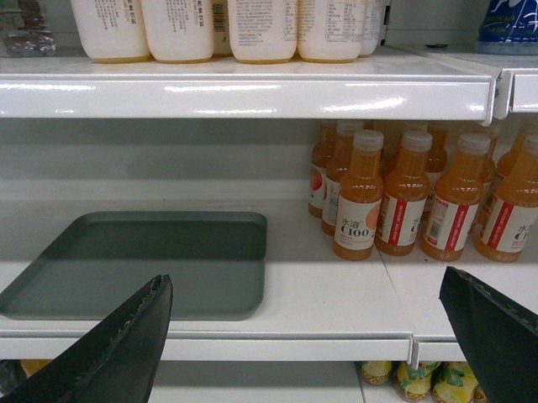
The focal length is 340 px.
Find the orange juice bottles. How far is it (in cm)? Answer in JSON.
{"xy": [403, 196], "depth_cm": 49.4}
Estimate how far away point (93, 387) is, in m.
0.064
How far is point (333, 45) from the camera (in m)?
0.308
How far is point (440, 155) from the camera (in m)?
0.512
